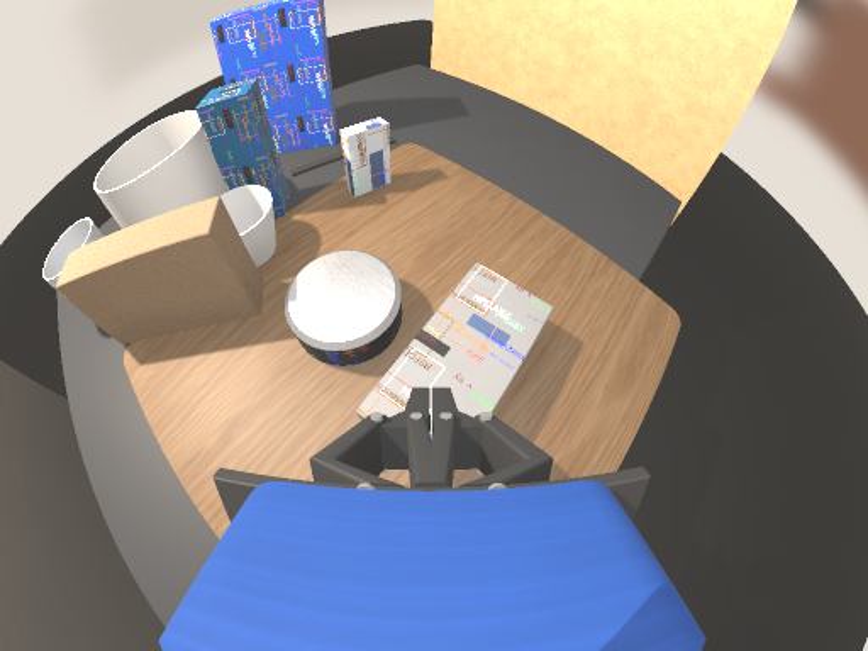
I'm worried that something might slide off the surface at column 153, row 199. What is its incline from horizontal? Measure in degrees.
~90 degrees.
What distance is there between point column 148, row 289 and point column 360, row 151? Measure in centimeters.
~21.9 cm.
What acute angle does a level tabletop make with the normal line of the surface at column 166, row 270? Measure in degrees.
~0 degrees.
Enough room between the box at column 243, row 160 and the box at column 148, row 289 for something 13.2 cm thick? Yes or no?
No.
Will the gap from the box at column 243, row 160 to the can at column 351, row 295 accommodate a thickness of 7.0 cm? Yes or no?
Yes.
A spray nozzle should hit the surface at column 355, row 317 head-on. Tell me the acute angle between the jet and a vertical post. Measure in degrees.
~0 degrees.
